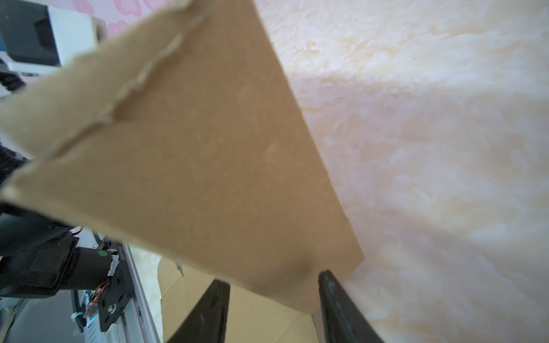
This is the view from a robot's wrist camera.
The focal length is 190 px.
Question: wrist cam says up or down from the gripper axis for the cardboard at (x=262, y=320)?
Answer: Down, in its own frame.

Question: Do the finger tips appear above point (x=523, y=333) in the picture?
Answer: Yes.

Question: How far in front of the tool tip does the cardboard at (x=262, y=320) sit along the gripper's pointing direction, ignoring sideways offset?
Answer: 4.7 cm in the pointing direction.

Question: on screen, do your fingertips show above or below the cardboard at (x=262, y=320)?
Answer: The fingertips appear above the cardboard at (x=262, y=320) in the photo.

